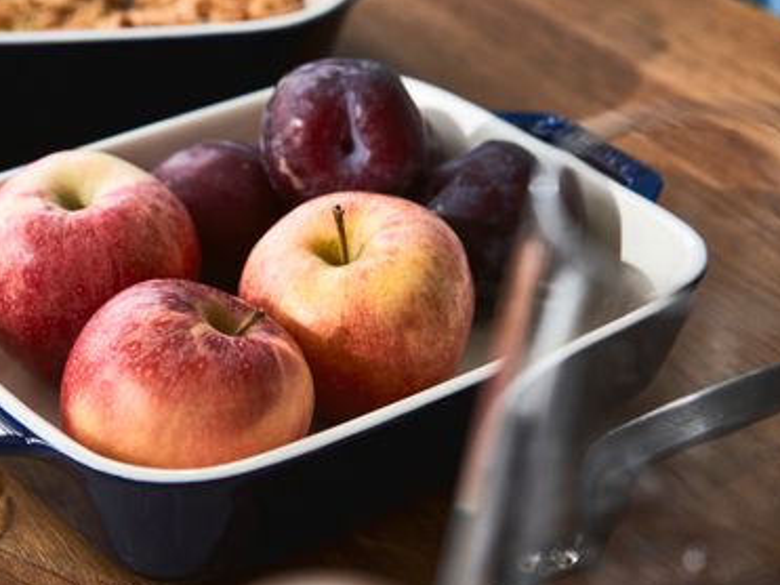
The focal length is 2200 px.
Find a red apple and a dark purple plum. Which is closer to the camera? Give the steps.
Red apple: pixel (183, 379), depth ~ 65.5 cm
Dark purple plum: pixel (484, 207), depth ~ 75.4 cm
Depths: 65.5 < 75.4
Closer: red apple
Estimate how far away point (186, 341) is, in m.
0.663
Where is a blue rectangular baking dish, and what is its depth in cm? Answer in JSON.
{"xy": [280, 476], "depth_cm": 64.6}
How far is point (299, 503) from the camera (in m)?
0.663
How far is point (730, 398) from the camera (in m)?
0.617
